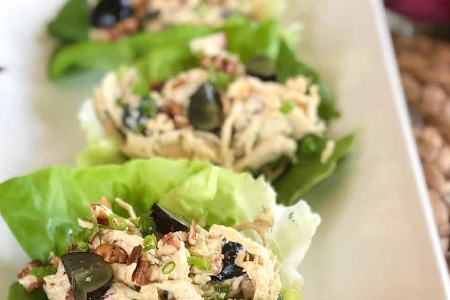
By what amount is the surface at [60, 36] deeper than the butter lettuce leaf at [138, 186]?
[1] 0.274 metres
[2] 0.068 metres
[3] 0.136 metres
[3]

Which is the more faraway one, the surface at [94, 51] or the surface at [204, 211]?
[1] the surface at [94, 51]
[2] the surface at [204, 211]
[1]

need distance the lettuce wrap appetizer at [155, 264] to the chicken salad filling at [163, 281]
0.006 metres

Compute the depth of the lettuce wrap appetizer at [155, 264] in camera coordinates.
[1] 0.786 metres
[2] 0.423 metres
[2]

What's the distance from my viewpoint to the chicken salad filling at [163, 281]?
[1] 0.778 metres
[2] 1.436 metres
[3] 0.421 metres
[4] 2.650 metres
[3]

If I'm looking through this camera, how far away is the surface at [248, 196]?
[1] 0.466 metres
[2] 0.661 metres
[1]

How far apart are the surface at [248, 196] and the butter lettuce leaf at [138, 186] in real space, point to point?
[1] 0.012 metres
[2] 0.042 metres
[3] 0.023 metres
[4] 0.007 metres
[2]

